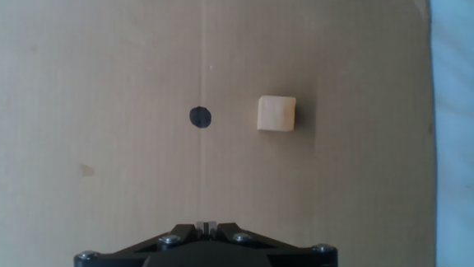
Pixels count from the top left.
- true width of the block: 3 centimetres.
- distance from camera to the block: 33 centimetres.
